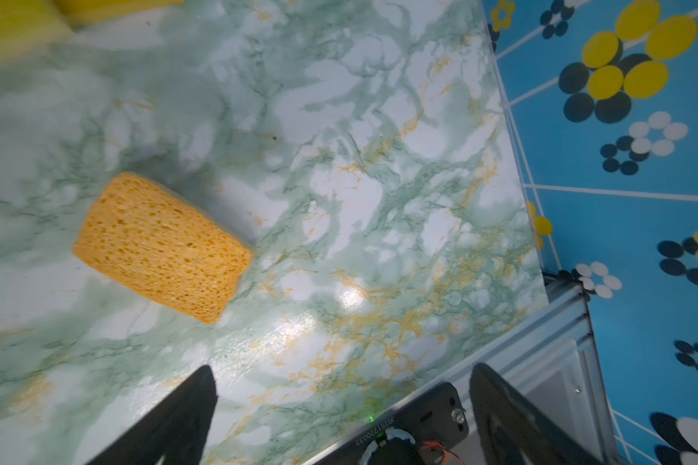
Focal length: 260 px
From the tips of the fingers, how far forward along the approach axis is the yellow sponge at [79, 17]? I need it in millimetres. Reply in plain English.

171 mm forward.

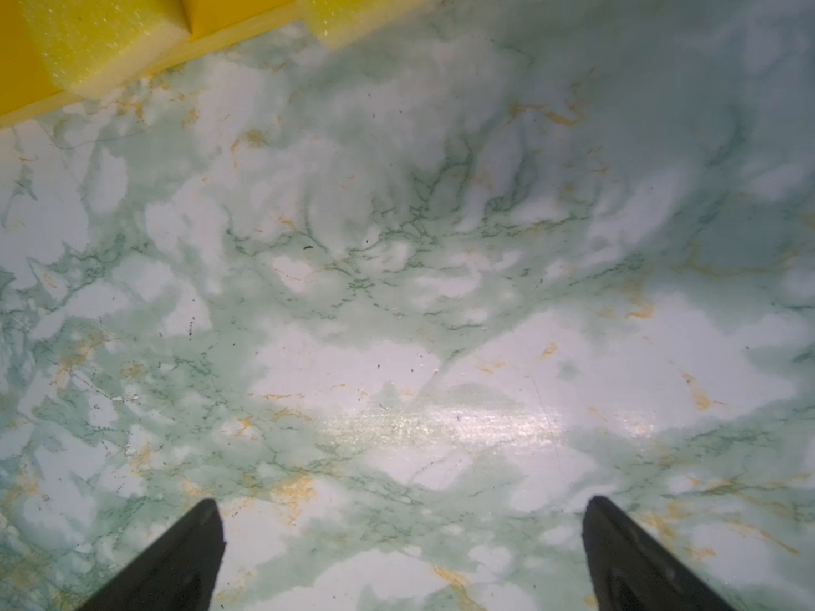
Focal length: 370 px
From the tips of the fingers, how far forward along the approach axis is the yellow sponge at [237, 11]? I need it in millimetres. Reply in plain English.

139 mm forward.

